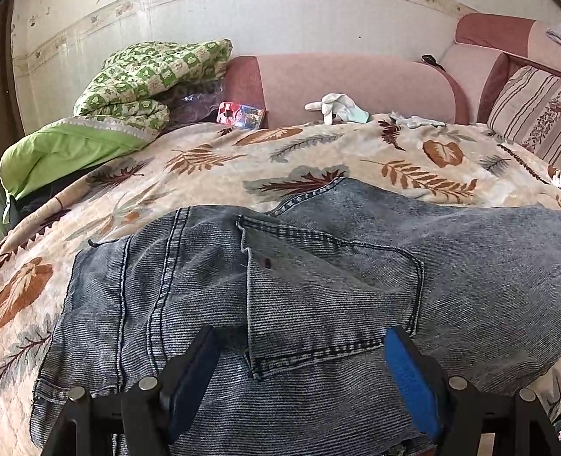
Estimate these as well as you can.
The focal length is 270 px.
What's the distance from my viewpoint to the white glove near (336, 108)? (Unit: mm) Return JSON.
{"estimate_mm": 629}
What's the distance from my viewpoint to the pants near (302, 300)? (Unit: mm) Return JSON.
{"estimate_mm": 127}
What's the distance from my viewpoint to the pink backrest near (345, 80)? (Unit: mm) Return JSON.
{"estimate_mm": 636}
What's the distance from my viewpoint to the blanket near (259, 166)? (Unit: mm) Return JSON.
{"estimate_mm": 398}
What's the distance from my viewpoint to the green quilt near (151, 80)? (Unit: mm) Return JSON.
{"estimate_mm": 506}
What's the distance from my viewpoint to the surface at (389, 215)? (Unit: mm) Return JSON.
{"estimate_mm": 233}
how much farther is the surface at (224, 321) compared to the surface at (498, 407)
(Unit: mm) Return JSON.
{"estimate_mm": 76}
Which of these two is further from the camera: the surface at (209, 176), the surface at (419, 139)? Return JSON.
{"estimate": "surface at (419, 139)"}
